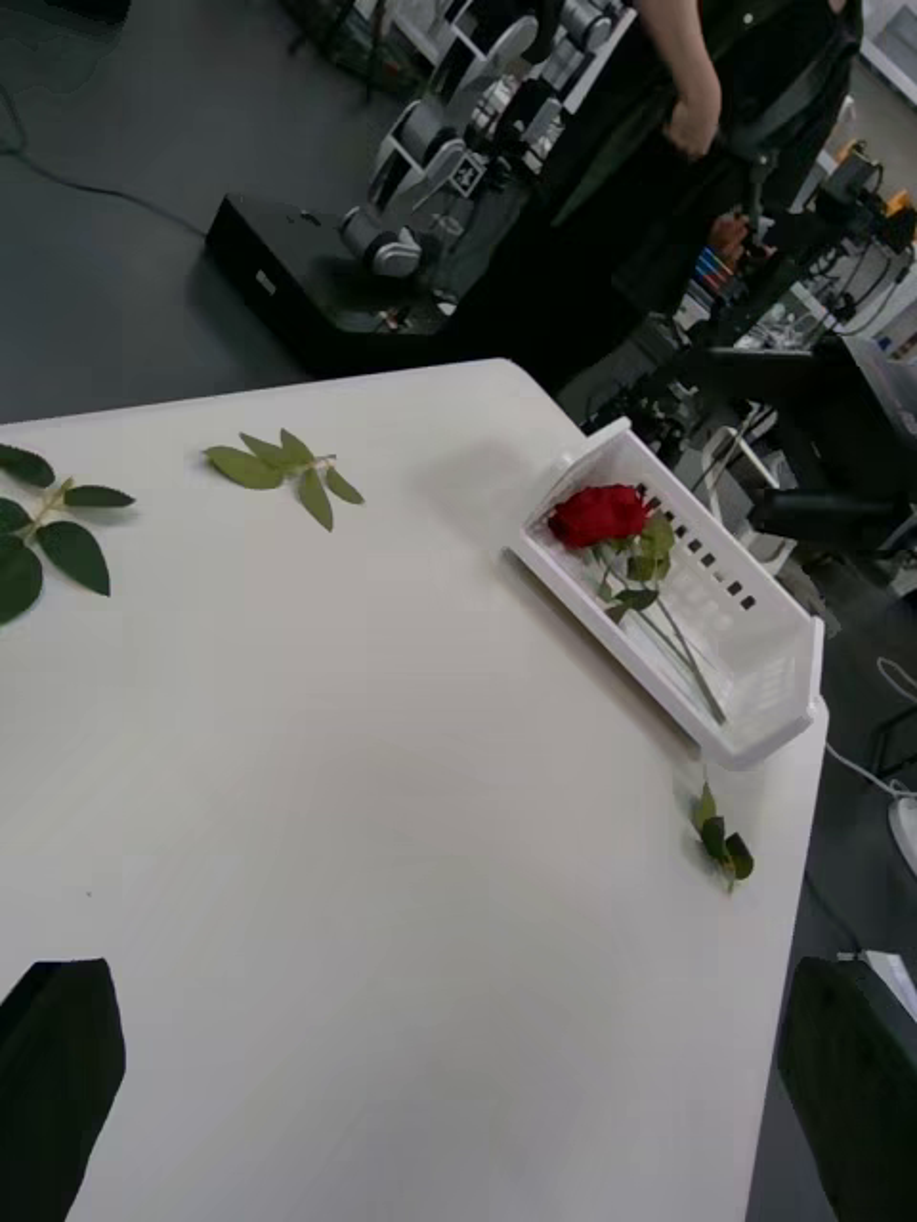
Test: the red flower width greater than 1 inch? Write 1 for yes and 0 for no.
Answer: 1
Give me the longest visible dimension of the red flower. Give it in inches.
Answer: 4.8 inches.
